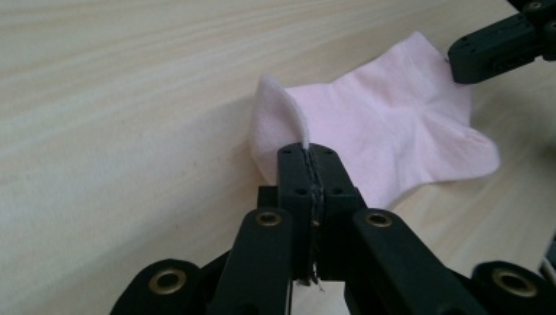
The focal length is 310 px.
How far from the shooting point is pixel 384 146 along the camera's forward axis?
0.172 meters

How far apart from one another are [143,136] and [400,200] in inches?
5.30

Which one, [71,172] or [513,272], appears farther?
[71,172]

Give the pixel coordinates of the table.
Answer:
[103,90]

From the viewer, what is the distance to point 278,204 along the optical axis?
0.083 m

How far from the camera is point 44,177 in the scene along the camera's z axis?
116 millimetres

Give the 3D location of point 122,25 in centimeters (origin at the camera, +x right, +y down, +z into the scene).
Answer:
(-8.0, -6.8, 15.9)

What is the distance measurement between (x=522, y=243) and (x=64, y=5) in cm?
28.8

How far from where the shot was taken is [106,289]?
108 millimetres

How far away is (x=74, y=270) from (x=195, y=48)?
11.9 cm

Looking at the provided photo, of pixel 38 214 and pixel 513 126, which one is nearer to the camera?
pixel 38 214

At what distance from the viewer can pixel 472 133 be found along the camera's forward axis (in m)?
0.190

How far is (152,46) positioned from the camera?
6.28 inches

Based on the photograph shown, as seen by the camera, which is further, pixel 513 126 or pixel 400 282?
pixel 513 126

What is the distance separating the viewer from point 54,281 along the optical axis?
10.3 cm

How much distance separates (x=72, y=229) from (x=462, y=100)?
0.729ft

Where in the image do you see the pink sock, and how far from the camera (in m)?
(396, 130), 0.182 m

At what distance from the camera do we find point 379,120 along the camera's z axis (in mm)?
183

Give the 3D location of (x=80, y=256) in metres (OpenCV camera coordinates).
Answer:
(-0.069, 0.035, 0.109)
